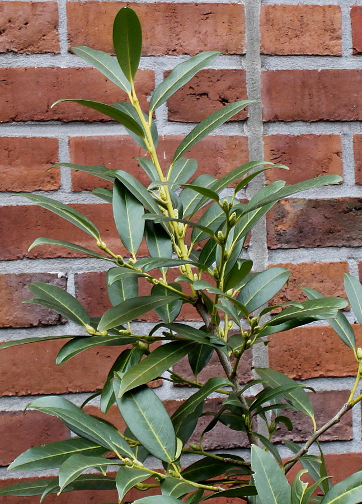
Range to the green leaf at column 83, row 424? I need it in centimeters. 79.6 cm
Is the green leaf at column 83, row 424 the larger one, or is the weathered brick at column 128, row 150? the weathered brick
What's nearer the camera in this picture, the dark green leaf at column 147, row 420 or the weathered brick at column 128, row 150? the dark green leaf
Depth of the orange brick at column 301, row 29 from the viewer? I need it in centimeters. 115.7 cm
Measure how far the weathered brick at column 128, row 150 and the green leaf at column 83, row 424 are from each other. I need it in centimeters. 46.5 cm
